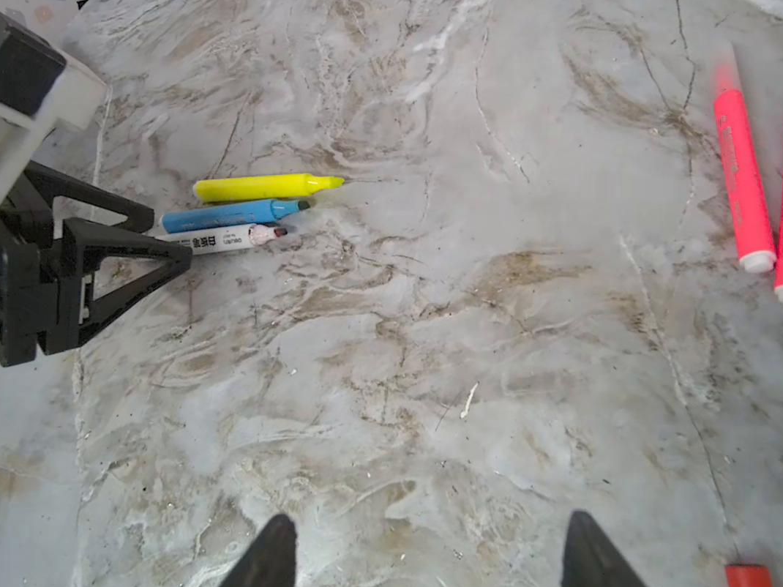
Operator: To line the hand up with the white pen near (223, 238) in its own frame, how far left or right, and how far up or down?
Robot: left: 14.5 cm / down: 5.2 cm
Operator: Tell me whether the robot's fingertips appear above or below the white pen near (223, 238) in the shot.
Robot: below
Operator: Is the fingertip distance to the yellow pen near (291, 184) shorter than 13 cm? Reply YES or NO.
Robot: NO
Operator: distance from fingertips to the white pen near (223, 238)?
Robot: approximately 29.0 cm
